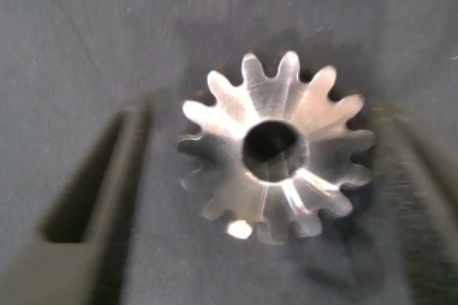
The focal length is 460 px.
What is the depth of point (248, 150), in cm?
13.8
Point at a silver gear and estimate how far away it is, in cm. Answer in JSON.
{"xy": [287, 165], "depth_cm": 13.7}
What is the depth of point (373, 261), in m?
0.152
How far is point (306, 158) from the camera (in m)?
0.132
